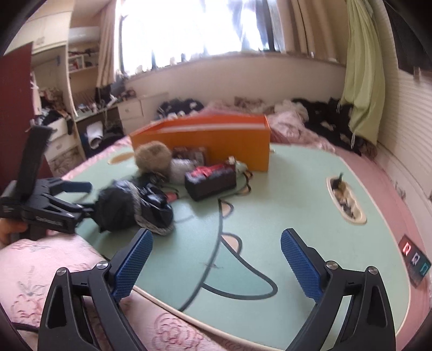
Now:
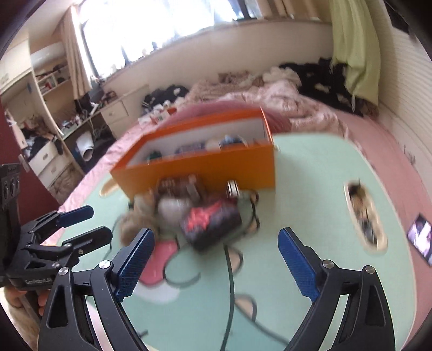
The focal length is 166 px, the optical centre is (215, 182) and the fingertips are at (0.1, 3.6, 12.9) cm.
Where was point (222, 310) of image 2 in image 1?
[208, 242]
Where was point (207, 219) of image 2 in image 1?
[209, 171]
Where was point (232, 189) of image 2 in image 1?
[231, 160]
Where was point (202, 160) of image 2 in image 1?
[211, 135]
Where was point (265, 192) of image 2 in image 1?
[258, 173]
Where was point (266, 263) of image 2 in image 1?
[254, 215]
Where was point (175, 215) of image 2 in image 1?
[182, 170]
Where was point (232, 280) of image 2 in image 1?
[222, 222]
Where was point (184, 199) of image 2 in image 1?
[191, 160]
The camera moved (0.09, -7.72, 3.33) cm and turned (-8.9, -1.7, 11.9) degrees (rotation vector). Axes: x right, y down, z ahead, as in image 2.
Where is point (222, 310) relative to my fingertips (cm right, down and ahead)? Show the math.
Same point in image 1: (208, 242)
Lens distortion: too large to triangulate
Estimated depth ≈ 11.0 cm
Right of the camera ≈ 0.6 cm
Down from the camera ≈ 10.9 cm
Offset = (right, down, depth) - fingertips = (0.6, 10.9, 11.0) - (0.1, 3.6, 12.9) = (0.5, 7.3, -1.9) cm
Would the fingertips close on that exact spot? no
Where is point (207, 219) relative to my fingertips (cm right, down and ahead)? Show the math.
Same point in image 1: (209, 171)
Lens distortion: small
Corrected for the turn = (209, 171) rotated by (8.9, 1.7, -11.9) degrees = (209, 146)
Parallax in y = 146 - 219 = -73 px
Pixels from centre = 146 - 182 = -36 px
Depth = (focal length × move down - pixels from centre × move ahead) / parallax = (166 × (-7.72) - (-36) × 3.33) / (-73) = (-1281.52 - (-119.88)) / (-73) = -1161.64 / (-73) = 15.9 cm
Right of the camera = (x - centre x) × depth / focal length = (207 - 215) × 15.9 / 166 = -0.8 cm
Down from the camera = (y - centre y) × depth / focal length = (219 - 182) × 15.9 / 166 = 3.5 cm
Offset = (right, down, depth) - fingertips = (-0.8, 3.5, 15.9) - (0.1, 3.6, 12.9) = (-0.9, -0.1, 3.0) cm
Would the fingertips close on that exact spot? no
